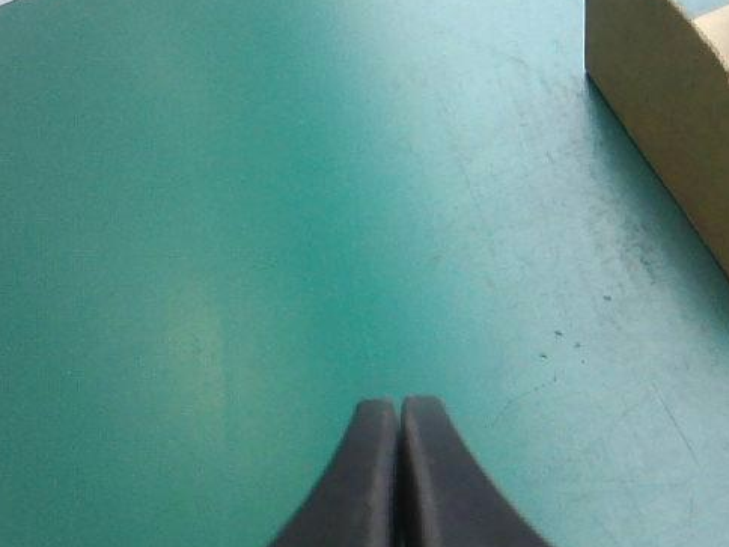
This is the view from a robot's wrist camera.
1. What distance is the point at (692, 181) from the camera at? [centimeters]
Approximately 35.7 cm
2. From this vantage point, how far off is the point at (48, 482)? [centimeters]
Approximately 40.9 cm
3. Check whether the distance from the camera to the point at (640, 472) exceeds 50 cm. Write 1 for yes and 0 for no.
0
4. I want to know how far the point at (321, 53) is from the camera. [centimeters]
Approximately 51.3 cm
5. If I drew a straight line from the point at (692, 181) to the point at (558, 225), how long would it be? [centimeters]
Approximately 7.0 cm
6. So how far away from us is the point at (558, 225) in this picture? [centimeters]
Approximately 39.7 cm
